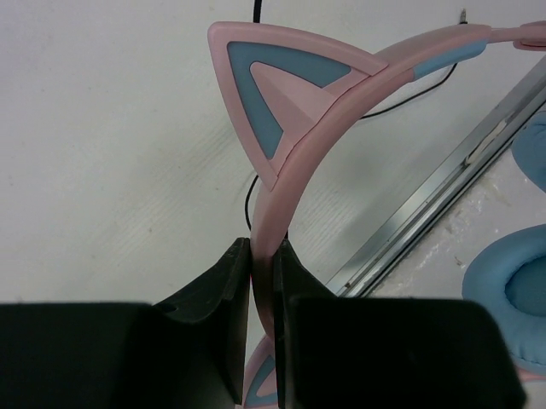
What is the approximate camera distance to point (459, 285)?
333 mm

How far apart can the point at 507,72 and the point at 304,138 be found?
340mm

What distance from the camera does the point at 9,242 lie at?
0.31 meters

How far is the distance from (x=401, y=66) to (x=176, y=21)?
285 millimetres

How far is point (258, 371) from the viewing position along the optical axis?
150 mm

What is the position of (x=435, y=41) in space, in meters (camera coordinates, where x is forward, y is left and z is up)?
(0.096, -0.047, 0.049)

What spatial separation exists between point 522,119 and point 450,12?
130 millimetres

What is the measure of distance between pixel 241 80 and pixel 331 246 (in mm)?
255

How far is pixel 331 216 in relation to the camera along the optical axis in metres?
0.33

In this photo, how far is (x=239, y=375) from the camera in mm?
95

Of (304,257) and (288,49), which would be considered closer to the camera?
(288,49)

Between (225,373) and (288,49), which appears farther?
(288,49)

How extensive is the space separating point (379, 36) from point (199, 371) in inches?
13.65

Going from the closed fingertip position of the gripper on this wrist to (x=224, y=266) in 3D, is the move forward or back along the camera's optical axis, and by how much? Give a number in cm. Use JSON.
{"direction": "back", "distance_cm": 4.2}

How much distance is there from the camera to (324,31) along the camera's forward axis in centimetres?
31.7

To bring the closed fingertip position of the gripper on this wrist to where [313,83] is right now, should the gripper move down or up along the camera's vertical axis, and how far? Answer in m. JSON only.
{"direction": "up", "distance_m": 0.052}

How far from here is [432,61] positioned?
0.310 feet

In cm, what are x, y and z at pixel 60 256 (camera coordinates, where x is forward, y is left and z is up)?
(31.6, 20.5, -4.5)

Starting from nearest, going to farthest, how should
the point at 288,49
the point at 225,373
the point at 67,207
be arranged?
the point at 225,373 → the point at 288,49 → the point at 67,207

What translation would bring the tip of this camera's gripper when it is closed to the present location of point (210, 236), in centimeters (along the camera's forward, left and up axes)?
(17.3, 5.7, -1.0)

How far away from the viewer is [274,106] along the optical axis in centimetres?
9.8

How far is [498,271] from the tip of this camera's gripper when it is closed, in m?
0.14

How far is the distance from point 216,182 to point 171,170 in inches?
1.71

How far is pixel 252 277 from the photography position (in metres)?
0.13

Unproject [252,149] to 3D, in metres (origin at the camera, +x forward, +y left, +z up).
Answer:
(0.104, 0.007, 0.018)

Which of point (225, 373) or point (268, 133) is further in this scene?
point (268, 133)

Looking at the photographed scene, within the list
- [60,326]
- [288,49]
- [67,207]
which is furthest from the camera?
[67,207]
